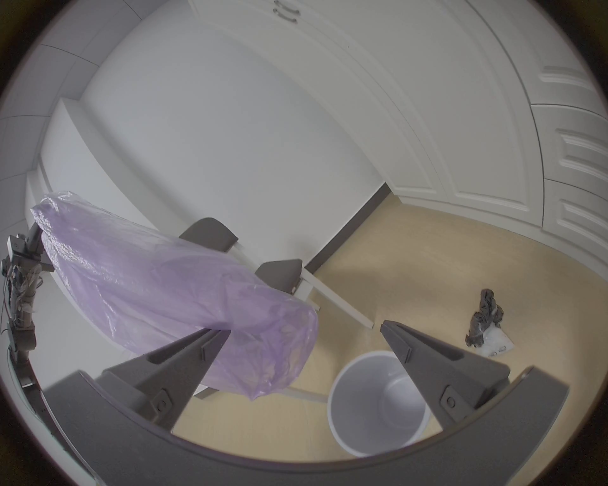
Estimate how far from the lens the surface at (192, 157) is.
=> 33.0 in
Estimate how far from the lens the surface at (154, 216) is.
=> 28.4 in
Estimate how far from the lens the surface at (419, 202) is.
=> 30.6 in
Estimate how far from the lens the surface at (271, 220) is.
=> 41.5 in
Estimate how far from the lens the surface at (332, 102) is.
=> 24.3 in
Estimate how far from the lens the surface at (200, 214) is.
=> 37.9 in
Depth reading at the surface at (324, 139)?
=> 36.9 in
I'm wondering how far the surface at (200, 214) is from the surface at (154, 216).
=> 11.7 in
